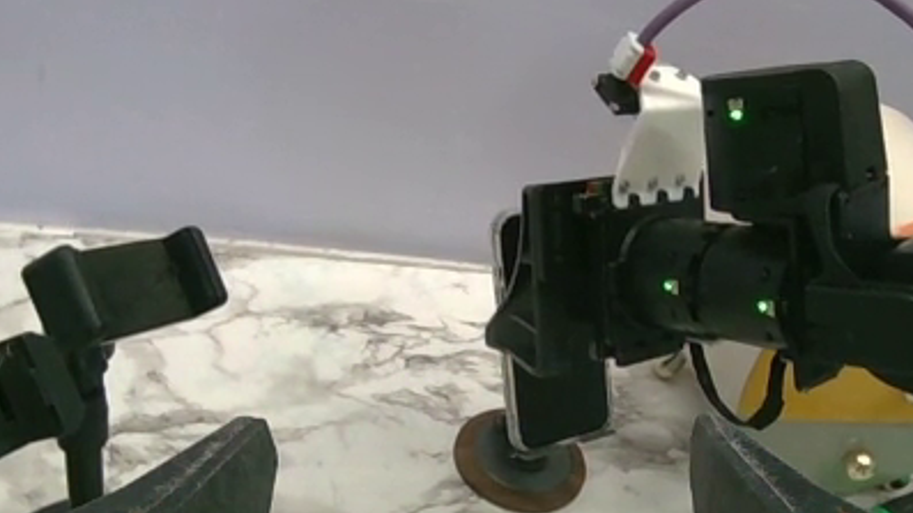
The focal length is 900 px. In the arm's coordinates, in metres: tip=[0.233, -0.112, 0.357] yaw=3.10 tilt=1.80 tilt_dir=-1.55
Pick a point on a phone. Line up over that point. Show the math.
Phone: at (569, 406)
Going straight down, the gripper lands: below the picture
Gap right in the picture ≈ 0.108 m
Gap up in the picture ≈ 0.324 m
Picture right, in the arm's axes = (cos(yaw), sin(yaw)) = (cos(3.10), sin(3.10)) = (-0.999, 0.042)
Picture up, in the arm's axes = (-sin(yaw), cos(yaw)) = (-0.042, -0.999)
Move = gap right · picture right + gap up · picture up = 0.108 · (-0.999, 0.042) + 0.324 · (-0.042, -0.999) = (-0.121, -0.319) m
New position = tip + move = (0.233, -0.112) + (-0.121, -0.319) = (0.112, -0.431) m
Distance to move = √((-0.121)² + (-0.319)²) = 0.341 m
Lined up already (within 0.02 m)? 0.341 ≥ 0.02, so no
